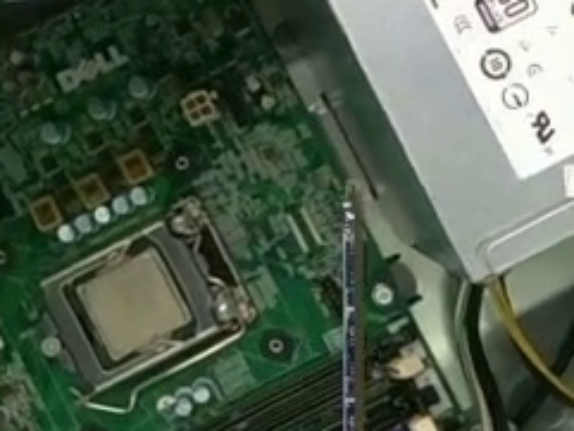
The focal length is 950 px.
> Teleop here, how wide is the CPU socket @ <156, 301> so I can set the jaws, in inches? No need to be exact. Just the number.
3
> What's the camera's distance to the green motherboard @ <41, 279>, in inches? No need to be exact. Just the number.
14
